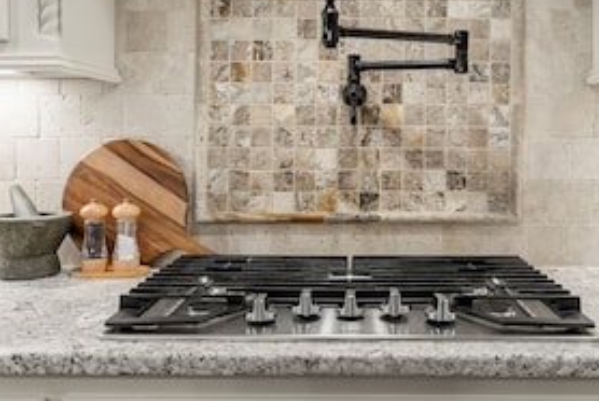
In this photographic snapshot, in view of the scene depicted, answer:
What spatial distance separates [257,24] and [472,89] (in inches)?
21.6

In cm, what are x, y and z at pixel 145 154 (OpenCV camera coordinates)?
(-37, -11, 187)

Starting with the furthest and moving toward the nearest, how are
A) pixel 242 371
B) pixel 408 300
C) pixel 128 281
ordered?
pixel 128 281, pixel 408 300, pixel 242 371

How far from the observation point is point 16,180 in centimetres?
192

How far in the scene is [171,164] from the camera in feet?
6.13

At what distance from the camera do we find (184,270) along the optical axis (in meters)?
1.65

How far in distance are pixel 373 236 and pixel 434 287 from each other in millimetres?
441

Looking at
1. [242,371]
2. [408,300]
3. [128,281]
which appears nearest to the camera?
[242,371]

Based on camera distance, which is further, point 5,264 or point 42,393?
point 5,264

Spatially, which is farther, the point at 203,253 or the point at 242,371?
the point at 203,253

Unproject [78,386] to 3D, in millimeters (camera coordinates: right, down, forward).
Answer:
(-327, 277, 1191)

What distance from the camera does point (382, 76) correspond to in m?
1.84

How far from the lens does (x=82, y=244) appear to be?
5.85 ft

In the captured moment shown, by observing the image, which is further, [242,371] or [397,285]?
[397,285]

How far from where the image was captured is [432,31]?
5.95 ft

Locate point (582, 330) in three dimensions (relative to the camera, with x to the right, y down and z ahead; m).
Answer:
(0.44, 0.20, 1.18)

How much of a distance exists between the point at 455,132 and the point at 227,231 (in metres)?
0.61

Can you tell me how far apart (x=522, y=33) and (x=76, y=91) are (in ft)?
3.59

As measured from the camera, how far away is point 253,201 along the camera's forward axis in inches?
74.1

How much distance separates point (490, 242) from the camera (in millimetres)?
1855

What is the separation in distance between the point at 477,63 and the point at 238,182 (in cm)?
65

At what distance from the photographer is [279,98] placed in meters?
1.86

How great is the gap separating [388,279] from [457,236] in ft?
1.27
